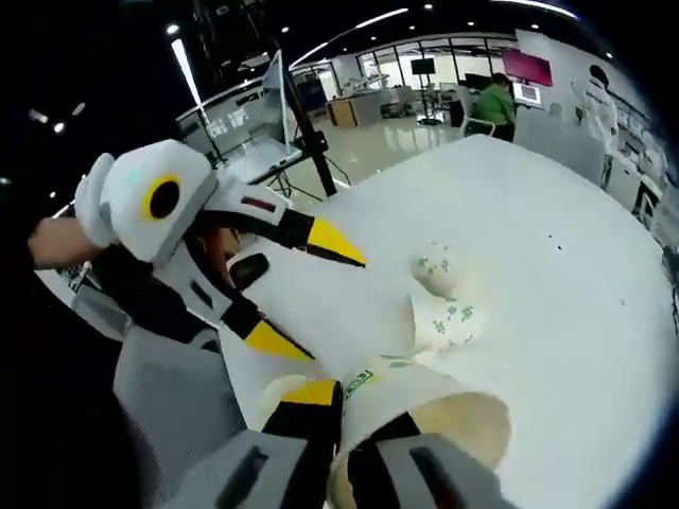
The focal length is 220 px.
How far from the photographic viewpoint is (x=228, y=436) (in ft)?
0.736

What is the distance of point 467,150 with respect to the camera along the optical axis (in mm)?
618

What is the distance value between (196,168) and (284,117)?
35.0 cm

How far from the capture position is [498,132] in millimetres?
1284

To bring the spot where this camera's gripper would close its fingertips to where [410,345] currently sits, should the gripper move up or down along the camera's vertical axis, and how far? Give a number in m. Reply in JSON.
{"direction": "down", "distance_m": 0.038}

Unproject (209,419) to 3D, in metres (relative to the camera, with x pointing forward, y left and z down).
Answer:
(0.226, 0.188, 0.212)

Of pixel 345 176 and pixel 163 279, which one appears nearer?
pixel 163 279

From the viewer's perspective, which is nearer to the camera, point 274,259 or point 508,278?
point 508,278

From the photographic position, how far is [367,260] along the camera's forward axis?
1.241 feet

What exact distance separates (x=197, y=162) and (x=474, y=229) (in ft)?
1.403

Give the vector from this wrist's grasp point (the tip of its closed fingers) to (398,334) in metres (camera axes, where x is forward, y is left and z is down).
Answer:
(0.148, -0.064, 0.027)

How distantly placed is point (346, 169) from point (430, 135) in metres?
1.674

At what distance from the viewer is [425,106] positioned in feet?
10.791

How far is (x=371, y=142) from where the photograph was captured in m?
3.045

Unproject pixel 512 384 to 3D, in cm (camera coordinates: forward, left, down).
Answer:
(18.2, -20.7, 13.6)

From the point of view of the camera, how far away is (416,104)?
366.5 cm

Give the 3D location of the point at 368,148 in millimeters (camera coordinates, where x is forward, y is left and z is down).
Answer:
(2850, -403, -1768)

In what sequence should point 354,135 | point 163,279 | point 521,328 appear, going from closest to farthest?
1. point 163,279
2. point 521,328
3. point 354,135

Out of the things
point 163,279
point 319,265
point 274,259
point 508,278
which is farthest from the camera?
point 274,259

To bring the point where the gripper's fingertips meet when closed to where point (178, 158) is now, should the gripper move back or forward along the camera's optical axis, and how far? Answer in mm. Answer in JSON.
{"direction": "back", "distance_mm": 41}

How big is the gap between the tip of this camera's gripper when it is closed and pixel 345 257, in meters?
0.073

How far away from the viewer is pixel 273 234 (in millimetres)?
154

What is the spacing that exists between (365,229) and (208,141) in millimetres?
5734

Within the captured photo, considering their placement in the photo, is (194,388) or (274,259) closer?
(194,388)

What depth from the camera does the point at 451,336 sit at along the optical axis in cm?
20.8

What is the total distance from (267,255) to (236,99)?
5.918 m

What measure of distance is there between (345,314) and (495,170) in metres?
0.608
